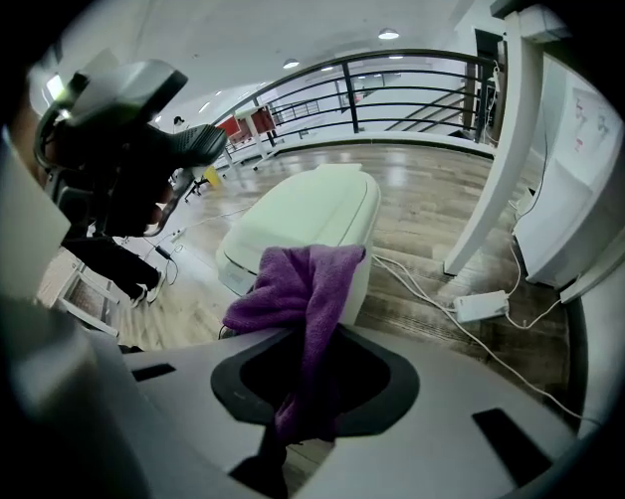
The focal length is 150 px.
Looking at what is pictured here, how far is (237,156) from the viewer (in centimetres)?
277.2

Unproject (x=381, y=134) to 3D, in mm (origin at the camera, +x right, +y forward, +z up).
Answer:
(810, 1430, 1368)

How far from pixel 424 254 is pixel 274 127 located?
2451mm

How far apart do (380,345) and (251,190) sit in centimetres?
167.1

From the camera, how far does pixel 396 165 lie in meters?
1.02

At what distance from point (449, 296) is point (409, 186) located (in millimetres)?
717

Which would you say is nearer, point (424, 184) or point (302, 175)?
point (302, 175)

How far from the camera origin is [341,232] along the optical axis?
16.3cm

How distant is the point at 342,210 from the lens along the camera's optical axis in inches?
7.24

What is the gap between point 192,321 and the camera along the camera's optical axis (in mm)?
628

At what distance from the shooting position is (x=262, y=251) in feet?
0.57

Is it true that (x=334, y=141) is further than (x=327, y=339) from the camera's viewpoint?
Yes

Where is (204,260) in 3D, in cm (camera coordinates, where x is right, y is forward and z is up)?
(-75.3, 92.1, -7.8)

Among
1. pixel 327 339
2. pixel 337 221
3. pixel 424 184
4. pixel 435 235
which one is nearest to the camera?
pixel 327 339

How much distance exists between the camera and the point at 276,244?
0.17 meters

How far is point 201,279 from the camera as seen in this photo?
80.9cm

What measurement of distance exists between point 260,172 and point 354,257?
80.96 inches
